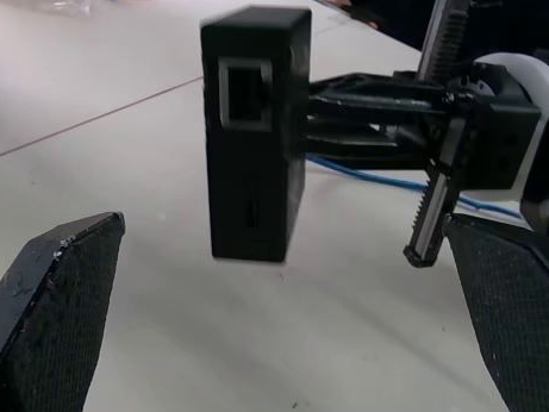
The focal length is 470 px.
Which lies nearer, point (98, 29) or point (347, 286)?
point (347, 286)

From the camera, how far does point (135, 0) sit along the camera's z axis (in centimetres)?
52.0

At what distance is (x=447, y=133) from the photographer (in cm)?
16.9

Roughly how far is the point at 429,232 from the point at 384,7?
2.708 ft

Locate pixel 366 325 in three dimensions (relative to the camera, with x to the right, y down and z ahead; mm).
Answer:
(51, 67, 268)

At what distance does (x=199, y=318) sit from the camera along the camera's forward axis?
23.6 cm

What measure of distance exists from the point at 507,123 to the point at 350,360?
143 mm

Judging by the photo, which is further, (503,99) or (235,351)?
(235,351)

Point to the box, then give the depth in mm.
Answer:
(254, 130), 123 mm

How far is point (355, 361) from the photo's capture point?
0.247 m

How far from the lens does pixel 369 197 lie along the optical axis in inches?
14.63

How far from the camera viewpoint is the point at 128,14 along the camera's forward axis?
48.6cm

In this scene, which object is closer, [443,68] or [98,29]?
[443,68]

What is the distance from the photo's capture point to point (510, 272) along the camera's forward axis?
8.1 centimetres

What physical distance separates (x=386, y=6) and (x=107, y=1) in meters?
0.587

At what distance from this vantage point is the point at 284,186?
13.1 cm

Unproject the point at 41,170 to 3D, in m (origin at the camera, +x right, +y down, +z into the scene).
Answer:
(-0.142, -0.021, 0.276)

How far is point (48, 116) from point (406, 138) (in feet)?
0.828
